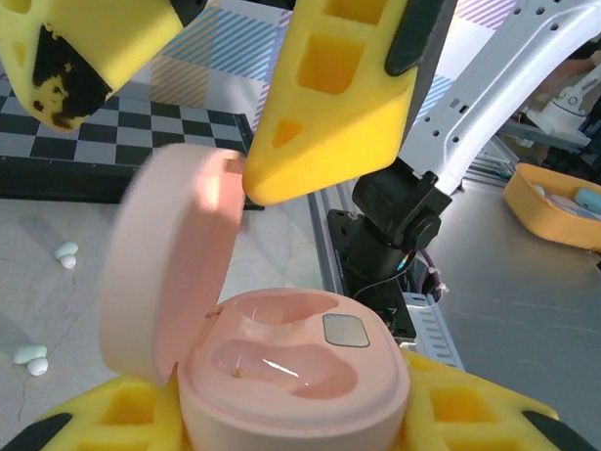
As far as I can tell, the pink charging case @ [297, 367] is 6.5cm from the camera.
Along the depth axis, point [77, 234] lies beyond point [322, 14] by 30.6cm.
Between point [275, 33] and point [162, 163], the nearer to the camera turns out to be point [162, 163].
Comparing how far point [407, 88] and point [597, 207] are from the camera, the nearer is point [407, 88].
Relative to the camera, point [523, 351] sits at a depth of 45.1cm.
